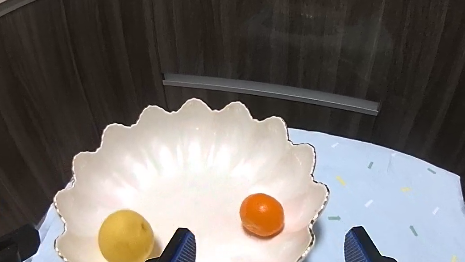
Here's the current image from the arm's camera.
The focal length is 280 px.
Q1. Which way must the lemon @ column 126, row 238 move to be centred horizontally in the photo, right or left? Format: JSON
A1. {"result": "right"}

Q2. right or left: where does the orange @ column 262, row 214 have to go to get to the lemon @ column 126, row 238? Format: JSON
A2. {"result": "left"}

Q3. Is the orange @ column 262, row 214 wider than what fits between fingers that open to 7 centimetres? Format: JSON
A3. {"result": false}

